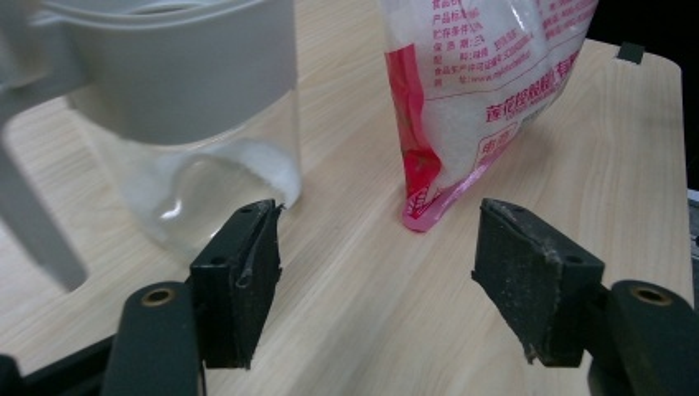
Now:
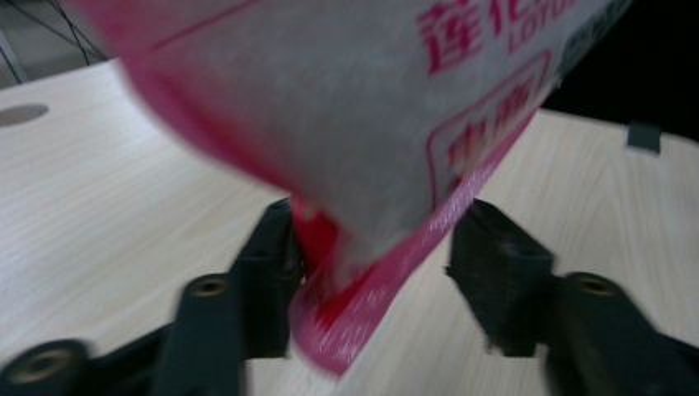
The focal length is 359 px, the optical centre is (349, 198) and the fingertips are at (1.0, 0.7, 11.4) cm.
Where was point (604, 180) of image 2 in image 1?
[594, 77]
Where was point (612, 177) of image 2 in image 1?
[601, 75]
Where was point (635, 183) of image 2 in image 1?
[617, 81]
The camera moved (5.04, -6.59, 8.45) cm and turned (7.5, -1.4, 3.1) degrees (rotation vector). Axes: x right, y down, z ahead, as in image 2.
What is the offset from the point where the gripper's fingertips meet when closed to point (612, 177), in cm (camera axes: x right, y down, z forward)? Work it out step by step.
In image 1: (601, 75)
Lens distortion: small
Corrected for the turn = (601, 75) rotated by (-7.5, 1.4, -3.1) degrees = (599, 111)
Parallax in y = 111 - 177 = -66 px
Pixels from centre = 111 - 198 = -87 px
Depth = (focal length · move down - pixels from centre · move ahead) / parallax = (359 · (-6.59) - (-87) · 8.45) / (-66) = (-2365.81 - (-735.15)) / (-66) = -1630.66 / (-66) = 24.7 cm
Right of the camera ≈ 18.3 cm
Down from the camera ≈ -1.5 cm
Offset = (right, down, depth) - fingertips = (18.3, -1.5, 24.7) - (1.0, 0.7, 11.4) = (17.3, -2.2, 13.3) cm
Between the fingers? no
